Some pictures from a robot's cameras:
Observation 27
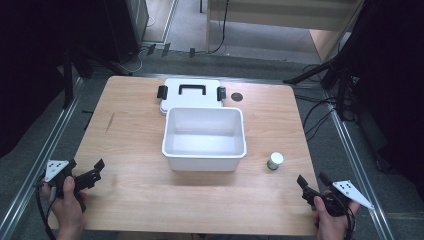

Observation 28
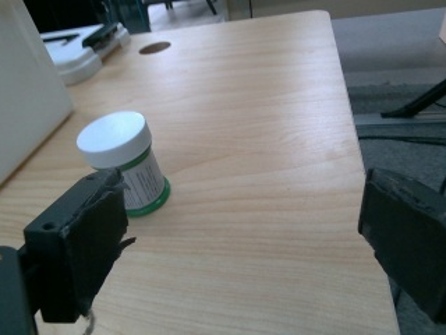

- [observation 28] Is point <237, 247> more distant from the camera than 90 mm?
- yes
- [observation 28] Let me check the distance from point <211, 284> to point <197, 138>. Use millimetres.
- 129 mm
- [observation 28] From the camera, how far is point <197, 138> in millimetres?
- 249 mm
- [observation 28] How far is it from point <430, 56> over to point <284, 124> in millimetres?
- 1707 mm
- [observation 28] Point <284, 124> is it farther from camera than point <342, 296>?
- yes
